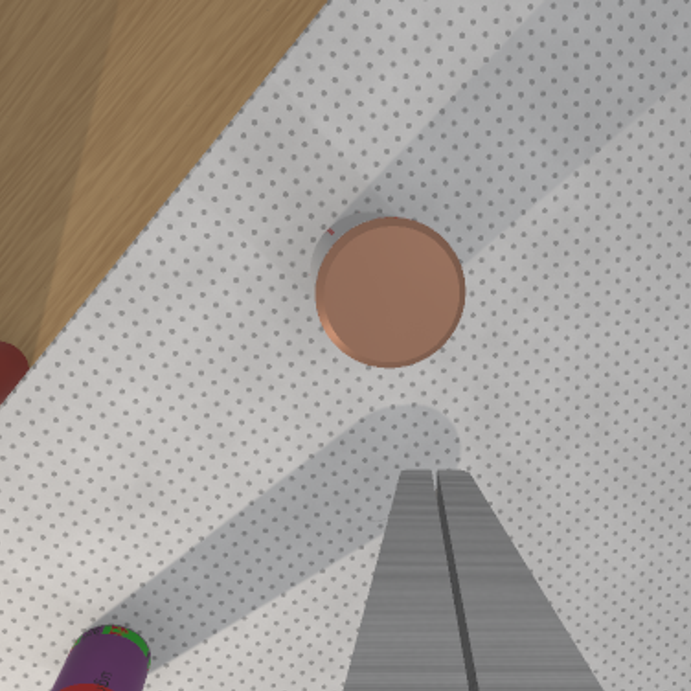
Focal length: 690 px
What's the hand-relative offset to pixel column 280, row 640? Left: 3.0 inches, down: 12.3 inches and forward: 11.3 inches.
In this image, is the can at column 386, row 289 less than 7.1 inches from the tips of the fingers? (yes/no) No.
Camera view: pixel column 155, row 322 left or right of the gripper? Left.
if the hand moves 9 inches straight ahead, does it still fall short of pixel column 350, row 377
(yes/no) Yes.
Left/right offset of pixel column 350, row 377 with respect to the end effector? Left: 1.0 inches.
